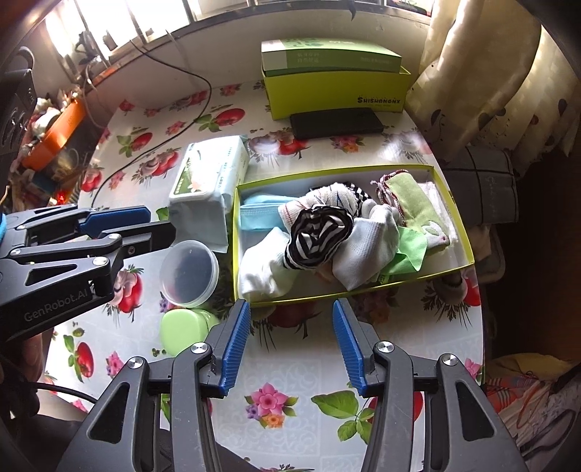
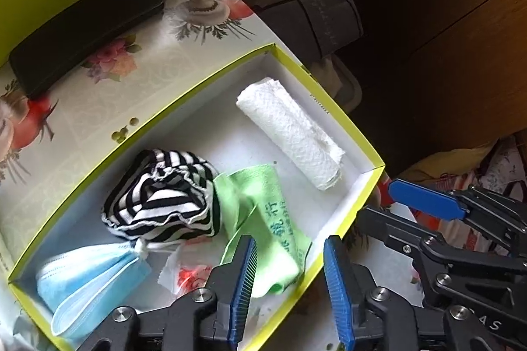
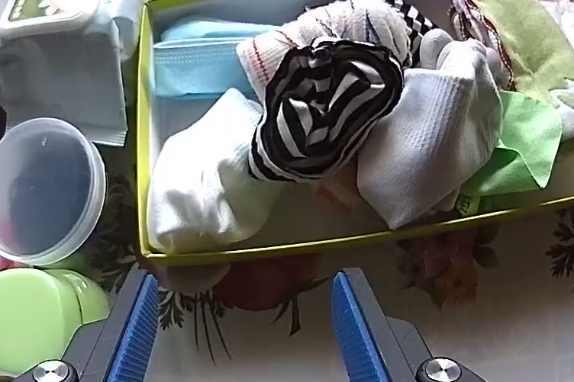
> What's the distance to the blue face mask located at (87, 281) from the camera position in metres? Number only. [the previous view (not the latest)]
0.120
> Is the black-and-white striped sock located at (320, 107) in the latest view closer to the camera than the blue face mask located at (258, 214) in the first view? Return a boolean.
True
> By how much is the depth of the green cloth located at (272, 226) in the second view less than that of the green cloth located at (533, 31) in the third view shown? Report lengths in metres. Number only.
0.032
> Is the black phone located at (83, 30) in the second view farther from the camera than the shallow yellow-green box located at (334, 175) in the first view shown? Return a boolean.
False
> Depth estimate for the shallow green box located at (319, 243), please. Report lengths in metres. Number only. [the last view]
0.199
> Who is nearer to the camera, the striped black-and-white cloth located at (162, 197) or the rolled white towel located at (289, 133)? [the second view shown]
striped black-and-white cloth
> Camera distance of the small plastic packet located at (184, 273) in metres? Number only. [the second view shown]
0.148
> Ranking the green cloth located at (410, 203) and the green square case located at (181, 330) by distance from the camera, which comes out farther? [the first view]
green cloth
